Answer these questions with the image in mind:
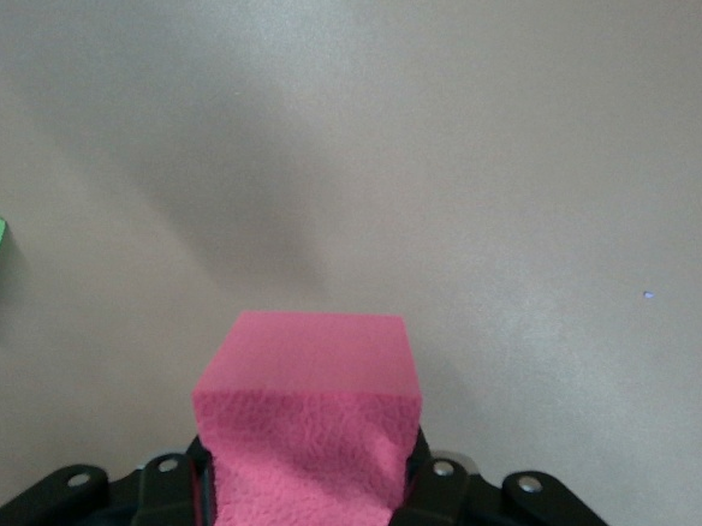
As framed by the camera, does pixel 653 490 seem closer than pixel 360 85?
No

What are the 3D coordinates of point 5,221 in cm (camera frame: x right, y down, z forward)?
(-22.4, -2.7, 29.7)

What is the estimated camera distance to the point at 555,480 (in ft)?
0.355

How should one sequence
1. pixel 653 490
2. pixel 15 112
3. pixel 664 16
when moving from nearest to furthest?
pixel 664 16
pixel 15 112
pixel 653 490

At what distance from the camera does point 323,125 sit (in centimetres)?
27.7

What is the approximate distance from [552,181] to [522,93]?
0.180 feet

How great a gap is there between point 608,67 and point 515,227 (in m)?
0.103

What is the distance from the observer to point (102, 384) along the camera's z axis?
317 millimetres

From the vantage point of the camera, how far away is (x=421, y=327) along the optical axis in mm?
299

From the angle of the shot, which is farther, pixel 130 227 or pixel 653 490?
pixel 653 490

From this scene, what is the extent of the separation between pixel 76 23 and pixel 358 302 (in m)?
0.238

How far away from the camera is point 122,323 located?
0.308 m

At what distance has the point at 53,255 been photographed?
0.300m

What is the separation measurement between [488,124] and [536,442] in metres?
0.210

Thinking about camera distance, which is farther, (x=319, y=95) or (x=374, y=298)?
(x=374, y=298)

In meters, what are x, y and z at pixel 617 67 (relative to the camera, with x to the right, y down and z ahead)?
(0.151, -0.111, 0.264)

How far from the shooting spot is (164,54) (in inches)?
10.74

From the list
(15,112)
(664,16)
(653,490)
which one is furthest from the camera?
(653,490)

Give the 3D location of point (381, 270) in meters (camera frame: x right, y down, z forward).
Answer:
(0.019, 0.005, 0.293)

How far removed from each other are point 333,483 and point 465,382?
0.658 feet

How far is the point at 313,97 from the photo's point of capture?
27.4cm

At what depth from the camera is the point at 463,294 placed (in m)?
0.294

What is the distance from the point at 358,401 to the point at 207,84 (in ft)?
0.754
